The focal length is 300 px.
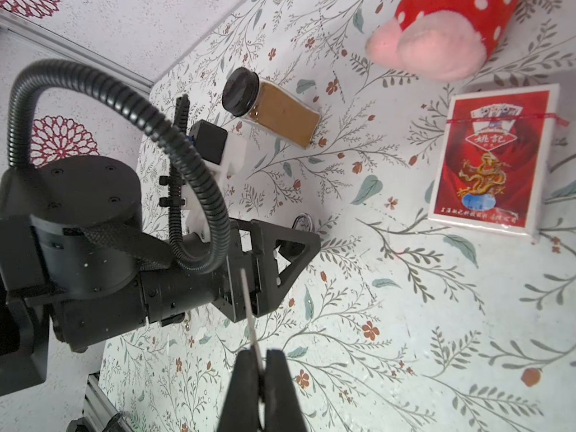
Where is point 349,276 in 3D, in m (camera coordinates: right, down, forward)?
(0.055, 0.051, 0.288)

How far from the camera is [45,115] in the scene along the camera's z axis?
678 millimetres

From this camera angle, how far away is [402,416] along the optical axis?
0.242m

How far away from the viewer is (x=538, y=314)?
0.654ft

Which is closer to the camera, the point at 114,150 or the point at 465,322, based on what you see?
the point at 465,322

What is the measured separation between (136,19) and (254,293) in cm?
67.9

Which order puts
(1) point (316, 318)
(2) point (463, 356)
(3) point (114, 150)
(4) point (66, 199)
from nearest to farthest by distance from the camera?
1. (4) point (66, 199)
2. (2) point (463, 356)
3. (1) point (316, 318)
4. (3) point (114, 150)

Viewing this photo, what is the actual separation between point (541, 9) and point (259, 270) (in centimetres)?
26.3

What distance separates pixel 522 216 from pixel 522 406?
0.105m

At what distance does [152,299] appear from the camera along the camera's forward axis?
205 mm

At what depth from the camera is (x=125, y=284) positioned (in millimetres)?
175

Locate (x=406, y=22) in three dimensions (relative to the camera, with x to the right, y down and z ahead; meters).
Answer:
(0.088, -0.136, 0.226)

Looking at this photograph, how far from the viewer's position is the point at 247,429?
0.066 meters

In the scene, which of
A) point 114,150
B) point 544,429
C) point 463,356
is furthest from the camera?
point 114,150

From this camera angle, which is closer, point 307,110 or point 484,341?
point 484,341

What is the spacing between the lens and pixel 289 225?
351 mm

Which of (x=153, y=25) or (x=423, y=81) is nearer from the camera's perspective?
(x=423, y=81)

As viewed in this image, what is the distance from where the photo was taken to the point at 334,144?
0.324 meters

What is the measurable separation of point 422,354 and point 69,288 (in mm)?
239

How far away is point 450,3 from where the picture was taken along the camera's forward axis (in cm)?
19.5

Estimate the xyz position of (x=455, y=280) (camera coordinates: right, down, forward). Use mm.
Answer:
(118, 42, 231)

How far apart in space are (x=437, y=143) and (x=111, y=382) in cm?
73.0

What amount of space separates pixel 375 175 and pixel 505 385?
16.4cm
